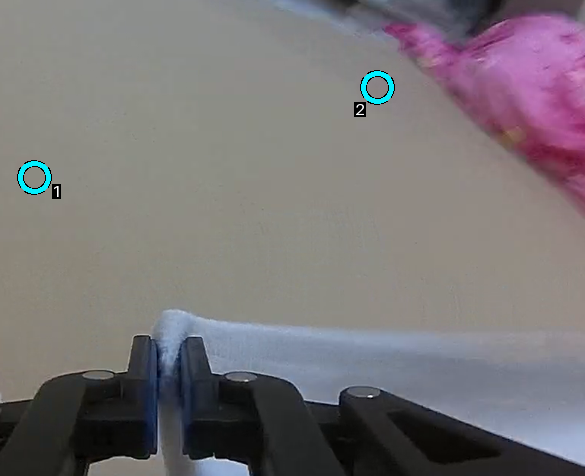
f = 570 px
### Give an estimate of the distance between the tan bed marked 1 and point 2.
30.8 inches

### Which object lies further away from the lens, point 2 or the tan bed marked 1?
point 2

